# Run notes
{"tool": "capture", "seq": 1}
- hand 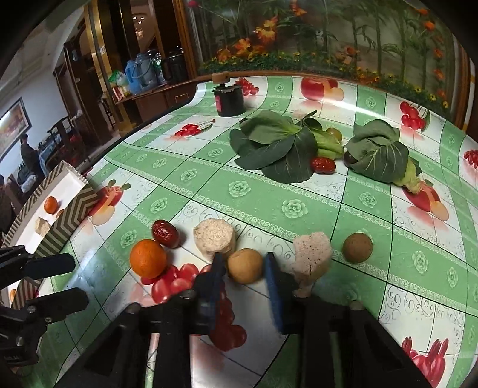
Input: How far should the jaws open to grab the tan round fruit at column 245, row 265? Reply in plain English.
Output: The tan round fruit at column 245, row 265: about 23 mm.
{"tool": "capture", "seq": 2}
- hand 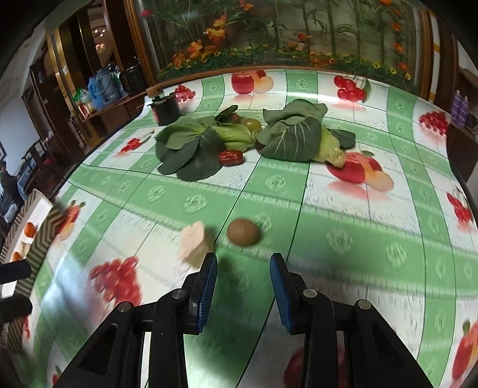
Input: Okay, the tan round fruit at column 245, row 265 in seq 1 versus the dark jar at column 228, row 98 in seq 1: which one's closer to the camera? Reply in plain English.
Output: The tan round fruit, I think.
